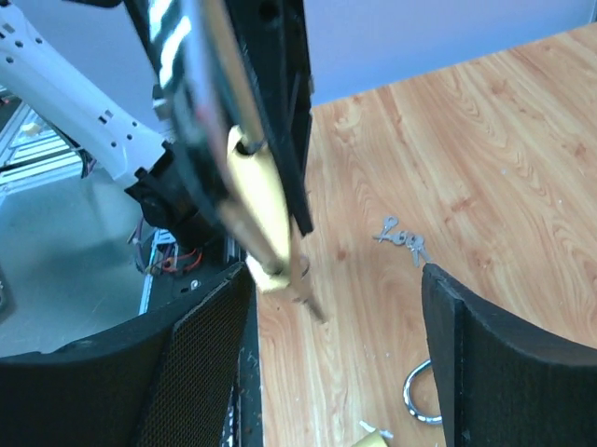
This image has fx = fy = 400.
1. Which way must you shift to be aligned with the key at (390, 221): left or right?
right
